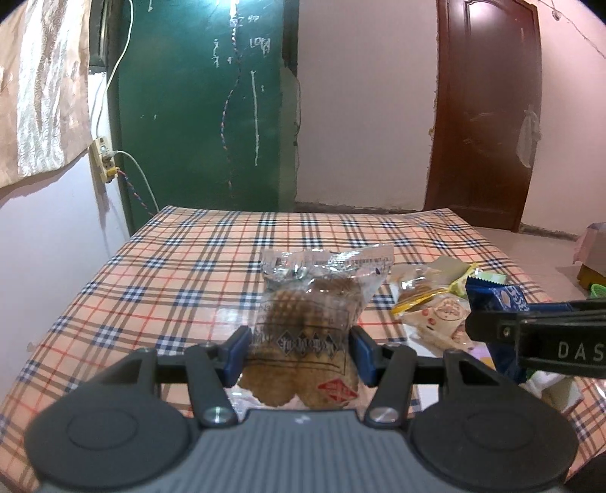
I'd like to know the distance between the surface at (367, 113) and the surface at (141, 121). 122.0 cm
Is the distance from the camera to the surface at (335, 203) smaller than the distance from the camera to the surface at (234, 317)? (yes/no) no
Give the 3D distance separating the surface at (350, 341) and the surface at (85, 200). 94.6 cm
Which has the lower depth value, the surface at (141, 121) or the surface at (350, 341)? the surface at (350, 341)
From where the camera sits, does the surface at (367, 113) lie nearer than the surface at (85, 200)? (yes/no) no
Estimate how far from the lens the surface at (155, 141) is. 78.8 cm
